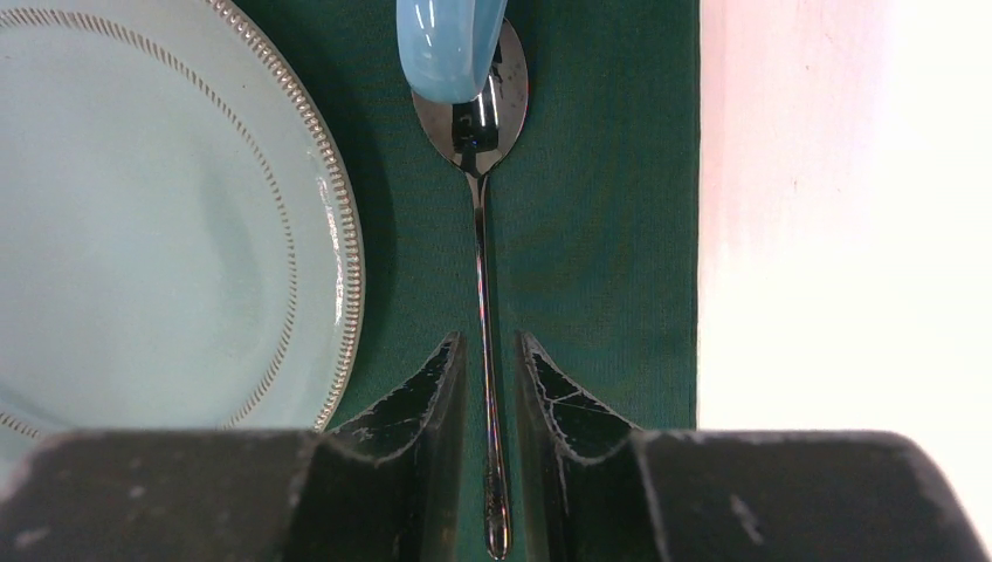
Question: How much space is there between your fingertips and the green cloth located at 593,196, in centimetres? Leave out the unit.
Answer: 6.8

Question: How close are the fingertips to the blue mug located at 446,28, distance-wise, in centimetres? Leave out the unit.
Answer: 8.4

